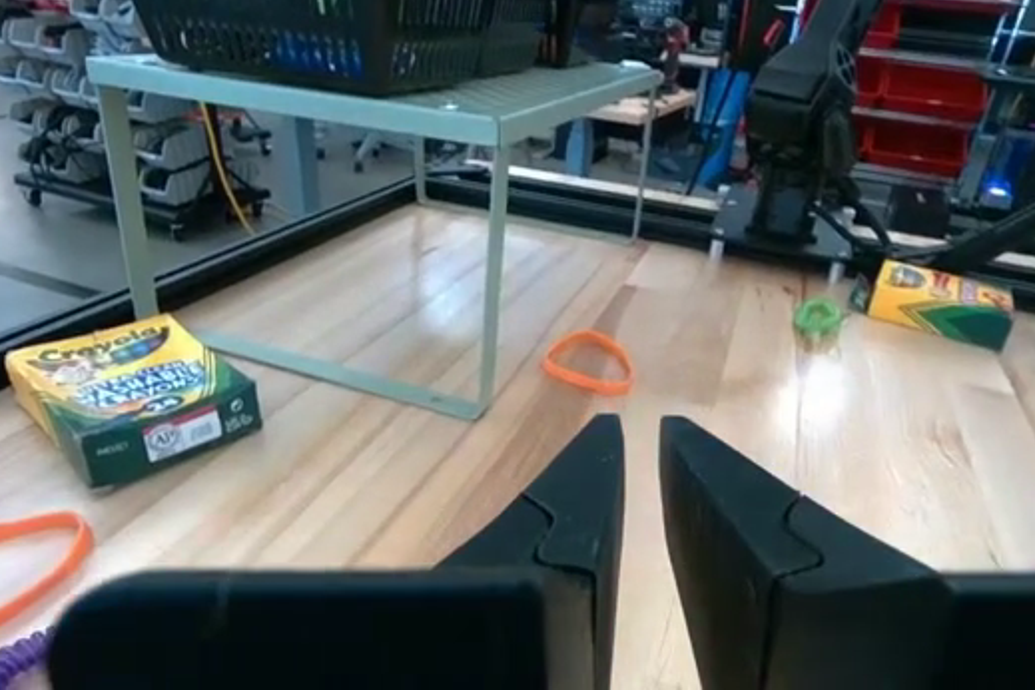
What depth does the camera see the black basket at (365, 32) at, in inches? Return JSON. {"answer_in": 10.5}
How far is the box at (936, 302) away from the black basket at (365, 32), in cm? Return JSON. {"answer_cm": 42.8}
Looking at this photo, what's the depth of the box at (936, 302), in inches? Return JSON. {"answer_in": 19.0}
